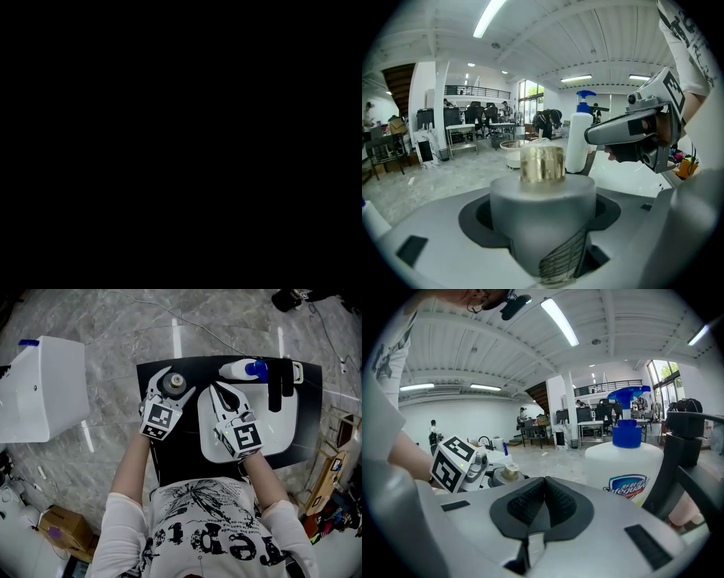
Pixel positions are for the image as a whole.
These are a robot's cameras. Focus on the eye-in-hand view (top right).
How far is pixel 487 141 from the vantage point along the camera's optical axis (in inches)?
112.44

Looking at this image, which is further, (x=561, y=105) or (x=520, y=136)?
(x=561, y=105)

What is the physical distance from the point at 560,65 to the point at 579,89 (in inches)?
107.12

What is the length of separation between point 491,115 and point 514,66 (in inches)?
86.52

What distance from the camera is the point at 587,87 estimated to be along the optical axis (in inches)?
170.28

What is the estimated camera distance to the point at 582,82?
3881 millimetres

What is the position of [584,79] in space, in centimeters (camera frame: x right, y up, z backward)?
(212.0, 331.1, -350.8)

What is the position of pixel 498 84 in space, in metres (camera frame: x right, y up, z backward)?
(-4.778, 6.331, -7.386)

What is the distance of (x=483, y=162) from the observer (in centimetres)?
182.2

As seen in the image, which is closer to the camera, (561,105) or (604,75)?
(604,75)

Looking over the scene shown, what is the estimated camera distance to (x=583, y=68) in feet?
8.311

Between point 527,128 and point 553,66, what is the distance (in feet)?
9.482

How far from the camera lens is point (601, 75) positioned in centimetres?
280.2

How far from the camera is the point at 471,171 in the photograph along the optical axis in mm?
1424

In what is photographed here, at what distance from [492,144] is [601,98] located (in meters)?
6.101

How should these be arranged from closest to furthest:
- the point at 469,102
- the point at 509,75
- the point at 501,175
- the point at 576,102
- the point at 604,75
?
the point at 501,175 < the point at 604,75 < the point at 576,102 < the point at 469,102 < the point at 509,75

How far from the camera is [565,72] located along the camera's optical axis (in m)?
3.045
